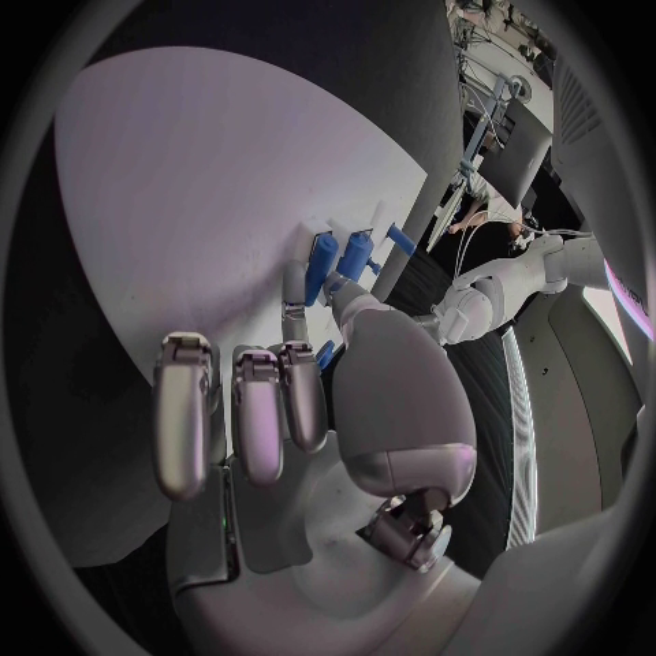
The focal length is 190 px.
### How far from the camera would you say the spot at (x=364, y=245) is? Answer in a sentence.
I'd say 13.9 centimeters.

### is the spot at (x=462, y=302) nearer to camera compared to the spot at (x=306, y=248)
No.

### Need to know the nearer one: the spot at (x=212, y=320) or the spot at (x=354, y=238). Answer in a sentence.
The spot at (x=212, y=320) is nearer the lens.

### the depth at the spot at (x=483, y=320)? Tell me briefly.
27.6 centimeters, roughly.

